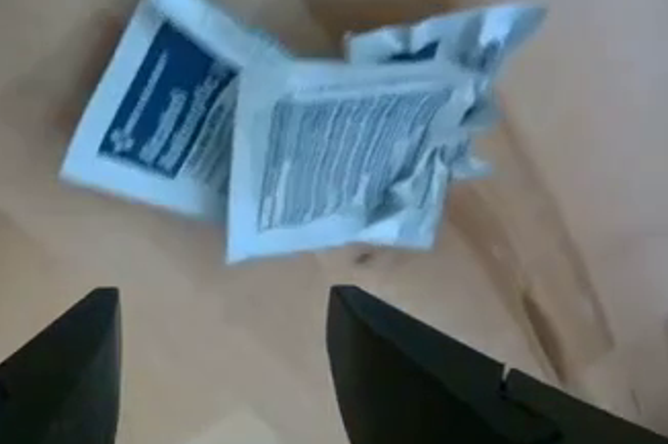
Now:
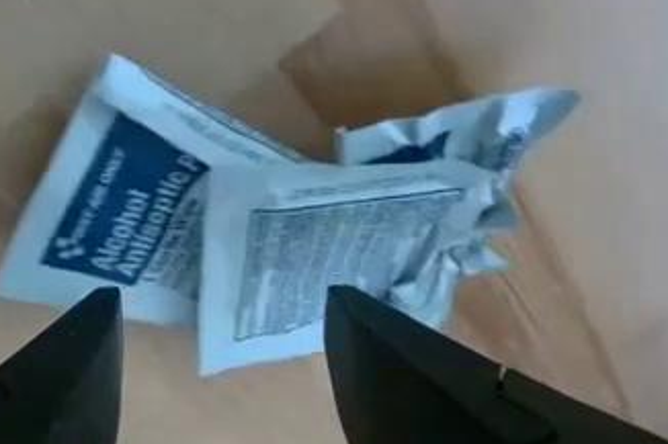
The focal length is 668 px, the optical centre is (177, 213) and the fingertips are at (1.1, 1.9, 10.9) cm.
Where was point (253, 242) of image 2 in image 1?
[274, 135]
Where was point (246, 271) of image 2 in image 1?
[268, 162]
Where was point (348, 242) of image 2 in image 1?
[353, 138]
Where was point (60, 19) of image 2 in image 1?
out of view
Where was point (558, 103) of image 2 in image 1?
[530, 18]
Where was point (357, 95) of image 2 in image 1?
[359, 6]
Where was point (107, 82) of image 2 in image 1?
out of view
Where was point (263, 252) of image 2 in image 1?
[282, 144]
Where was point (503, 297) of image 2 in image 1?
[485, 200]
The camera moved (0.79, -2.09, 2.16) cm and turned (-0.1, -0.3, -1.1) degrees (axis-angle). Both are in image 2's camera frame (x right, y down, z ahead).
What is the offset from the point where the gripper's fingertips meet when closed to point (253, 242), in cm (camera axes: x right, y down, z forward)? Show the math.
In image 1: (274, 135)
Lens distortion: small
With the camera's turn undone = (274, 135) rotated by (0.1, 0.3, 1.1) degrees = (279, 136)
Parallax in y = 136 - 242 = -106 px
Pixels from centre = 136 - 213 = -77 px
Depth = (focal length · move down - pixels from centre · move ahead) / parallax = (668 · (-2.09) - (-77) · 2.16) / (-106) = (-1396.12 - (-166.32)) / (-106) = -1229.8 / (-106) = 11.6 cm
Right of the camera = (x - centre x) · depth / focal length = (253 - 177) · 11.6 / 668 = 1.3 cm
Down from the camera = (y - centre y) · depth / focal length = (242 - 213) · 11.6 / 668 = 0.5 cm
Offset = (right, down, depth) - fingertips = (1.3, 0.5, 11.6) - (1.1, 1.9, 10.9) = (0.2, -1.4, 0.7) cm
Between the fingers? maybe
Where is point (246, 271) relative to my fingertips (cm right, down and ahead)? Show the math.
In image 1: (268, 162)
Lens distortion: small
With the camera's turn undone = (268, 162) rotated by (0.1, 0.3, 1.1) degrees = (273, 163)
Parallax in y = 163 - 271 = -108 px
Pixels from centre = 163 - 213 = -50 px
Depth = (focal length · move down - pixels from centre · move ahead) / parallax = (668 · (-2.09) - (-50) · 2.16) / (-108) = (-1396.12 - (-108)) / (-108) = -1288.12 / (-108) = 11.9 cm
Right of the camera = (x - centre x) · depth / focal length = (246 - 177) · 11.9 / 668 = 1.2 cm
Down from the camera = (y - centre y) · depth / focal length = (271 - 213) · 11.9 / 668 = 1.0 cm
Offset = (right, down, depth) - fingertips = (1.2, 1.0, 11.9) - (1.1, 1.9, 10.9) = (0.1, -0.9, 1.0) cm
Between the fingers? maybe
